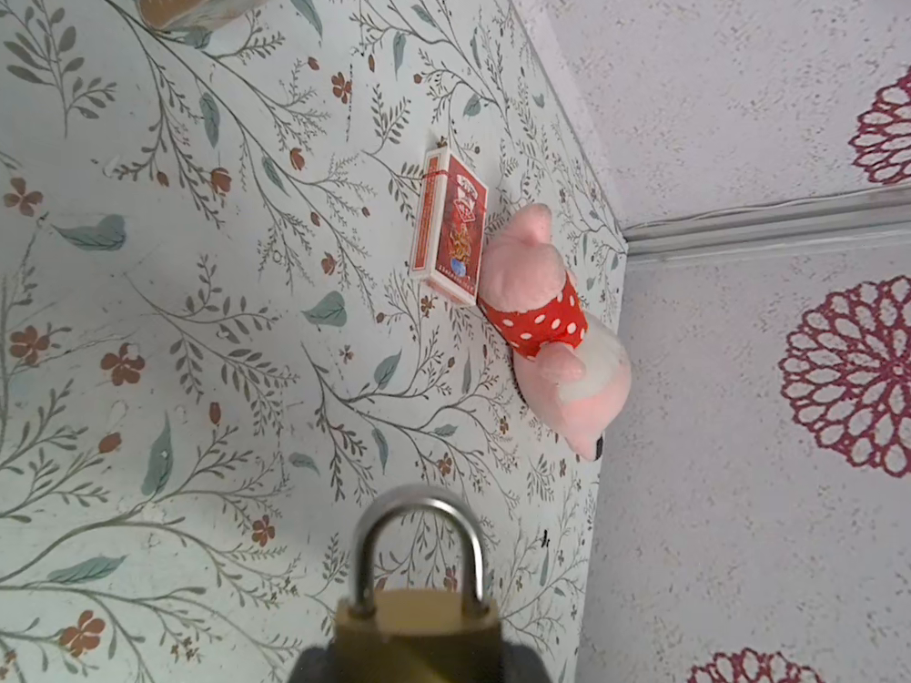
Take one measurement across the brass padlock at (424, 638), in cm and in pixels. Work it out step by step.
Actual span ≈ 2.4 cm
Endpoints: (334, 641), (500, 637)
Span in pixels = sqrt((500 - 334)^2 + (641 - 637)^2) = 166 px
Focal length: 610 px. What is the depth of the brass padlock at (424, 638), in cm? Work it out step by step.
Depth = focal length * actual span / span in pixels = 610 * 2.4 / 166 = 8.8 cm
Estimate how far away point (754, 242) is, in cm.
75.0
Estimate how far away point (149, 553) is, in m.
0.255
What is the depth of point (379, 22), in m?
0.395
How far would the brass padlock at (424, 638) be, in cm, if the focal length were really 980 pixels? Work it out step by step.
Depth = focal length * actual span / span in pixels = 980 * 2.4 / 166 = 14.2 cm
